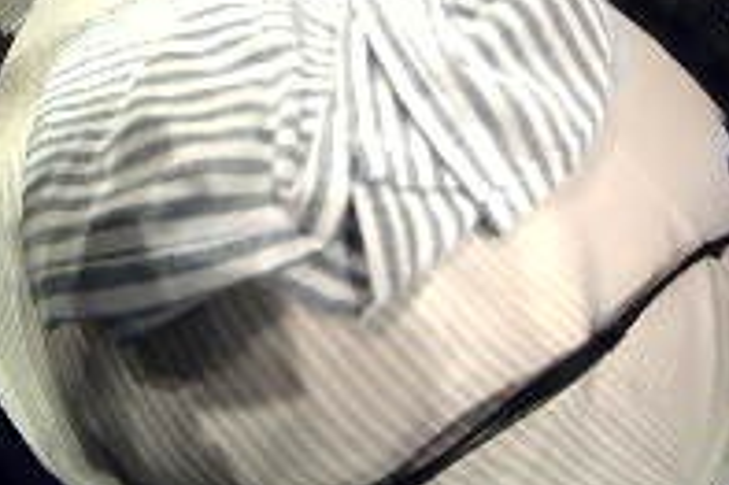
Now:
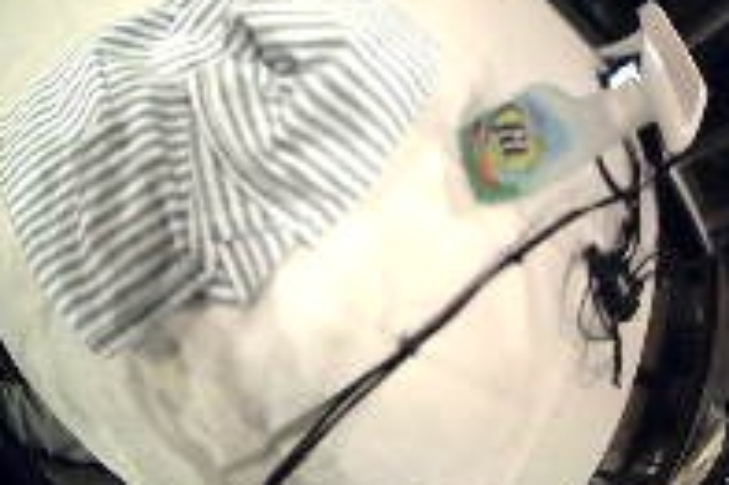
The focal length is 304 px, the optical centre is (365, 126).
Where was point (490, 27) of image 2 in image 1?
[626, 53]
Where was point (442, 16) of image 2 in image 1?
hidden
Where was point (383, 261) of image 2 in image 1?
[583, 271]
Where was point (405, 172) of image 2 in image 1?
[591, 164]
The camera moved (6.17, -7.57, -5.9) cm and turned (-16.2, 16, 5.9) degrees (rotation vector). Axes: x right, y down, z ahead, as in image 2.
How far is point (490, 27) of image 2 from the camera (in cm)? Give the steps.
In image 1: (626, 53)
Lens distortion: too large to triangulate
Estimated depth ≈ 38.5 cm
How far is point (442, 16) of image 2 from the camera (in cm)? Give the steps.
In image 1: hidden, so can't triangulate
Estimated depth ≈ 35.9 cm
